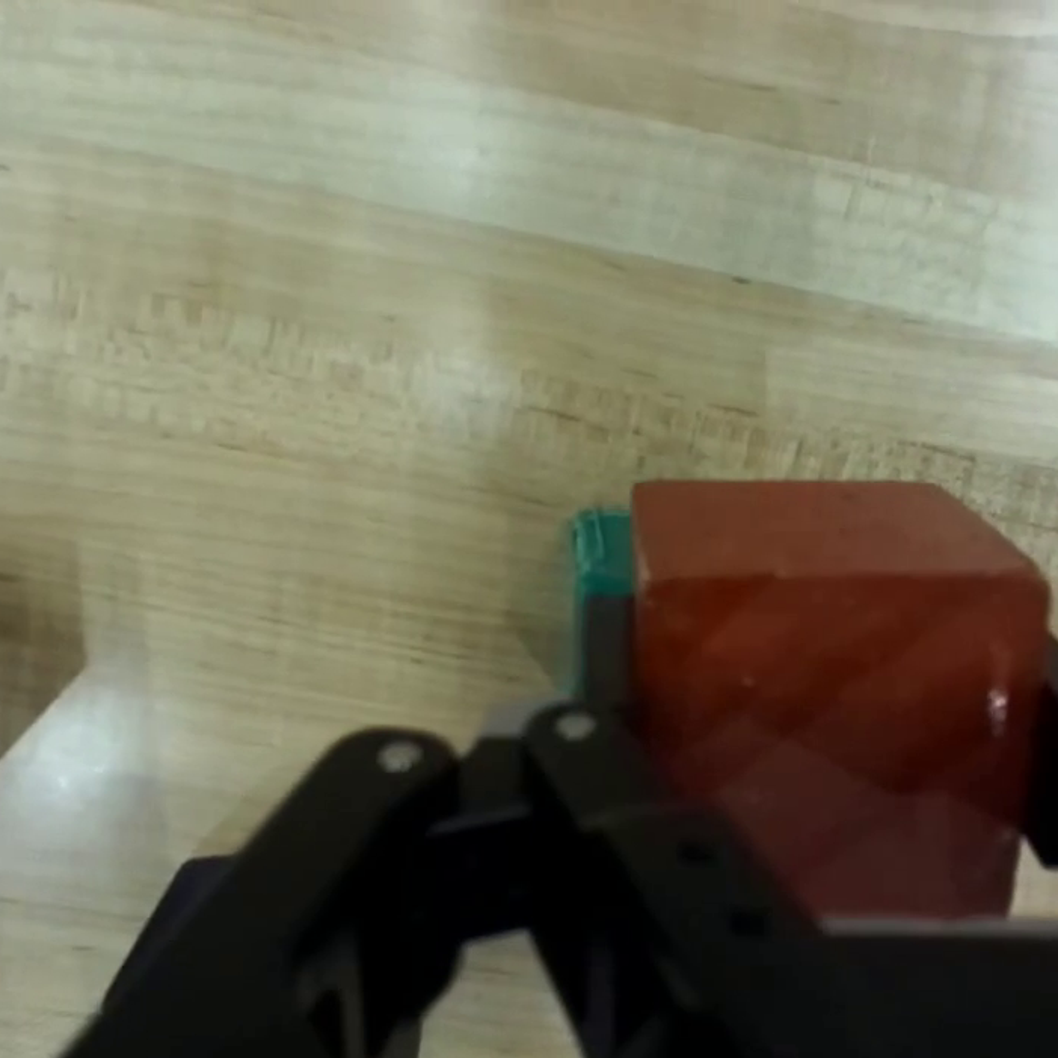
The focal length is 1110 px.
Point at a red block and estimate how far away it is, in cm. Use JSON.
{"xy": [842, 601], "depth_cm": 13.4}
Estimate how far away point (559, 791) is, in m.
0.111
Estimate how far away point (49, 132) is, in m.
0.216
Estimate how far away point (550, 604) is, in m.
0.243
